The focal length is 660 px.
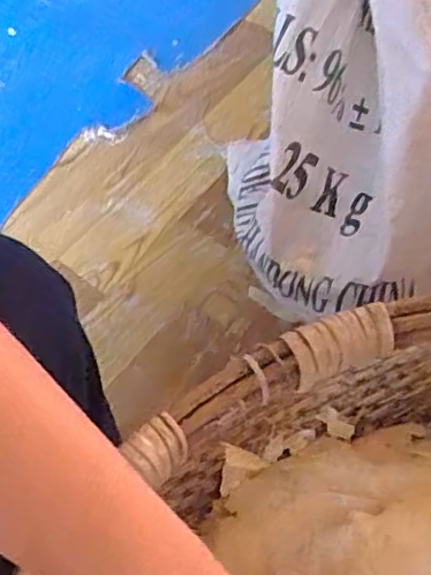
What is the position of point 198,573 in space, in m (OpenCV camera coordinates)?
(-0.009, 0.121, 0.281)

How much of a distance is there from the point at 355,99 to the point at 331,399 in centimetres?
43.1

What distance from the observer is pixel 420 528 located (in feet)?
1.283

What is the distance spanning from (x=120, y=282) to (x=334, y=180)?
1.051 feet

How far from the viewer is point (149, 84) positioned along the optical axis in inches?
41.55

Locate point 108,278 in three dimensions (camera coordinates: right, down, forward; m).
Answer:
(-0.149, -0.014, 0.888)

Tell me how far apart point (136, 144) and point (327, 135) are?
0.342 m

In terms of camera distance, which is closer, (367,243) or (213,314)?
(367,243)

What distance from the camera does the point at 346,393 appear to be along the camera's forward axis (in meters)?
0.451

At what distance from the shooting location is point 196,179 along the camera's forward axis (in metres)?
0.985

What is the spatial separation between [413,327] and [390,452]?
8.7 centimetres

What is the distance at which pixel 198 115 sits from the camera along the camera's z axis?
1.040 m

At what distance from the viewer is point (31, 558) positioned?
26.5 cm

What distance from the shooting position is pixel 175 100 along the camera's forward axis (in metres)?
1.050

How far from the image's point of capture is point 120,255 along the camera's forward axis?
0.906 m

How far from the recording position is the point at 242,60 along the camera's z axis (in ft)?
3.589

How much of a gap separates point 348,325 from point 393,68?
432 millimetres

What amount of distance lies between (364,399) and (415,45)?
41.3cm

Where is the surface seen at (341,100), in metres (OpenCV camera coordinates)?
(0.136, -0.210, 0.759)
